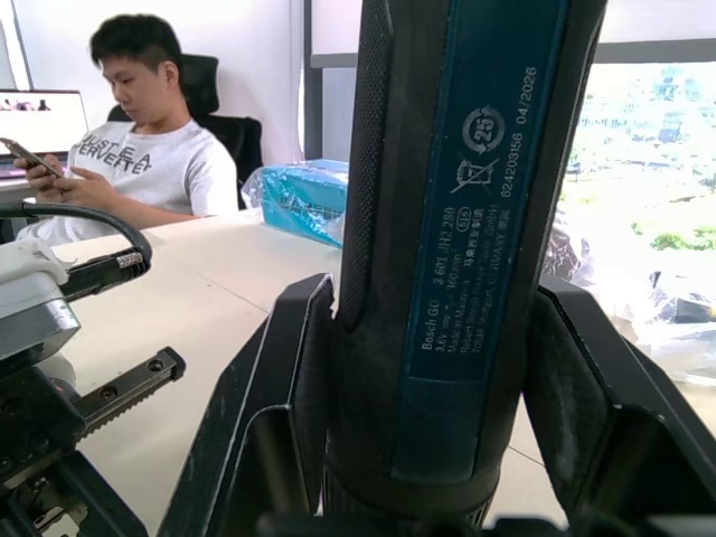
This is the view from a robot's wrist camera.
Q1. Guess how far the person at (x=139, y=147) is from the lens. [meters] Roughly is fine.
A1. 1.07

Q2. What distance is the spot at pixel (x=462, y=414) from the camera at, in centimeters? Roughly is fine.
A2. 7

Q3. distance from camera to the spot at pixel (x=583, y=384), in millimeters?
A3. 62

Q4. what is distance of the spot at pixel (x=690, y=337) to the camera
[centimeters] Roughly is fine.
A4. 31

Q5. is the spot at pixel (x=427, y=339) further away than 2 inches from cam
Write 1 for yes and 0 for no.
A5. 1

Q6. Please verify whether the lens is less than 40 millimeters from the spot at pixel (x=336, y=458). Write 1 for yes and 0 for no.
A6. 0

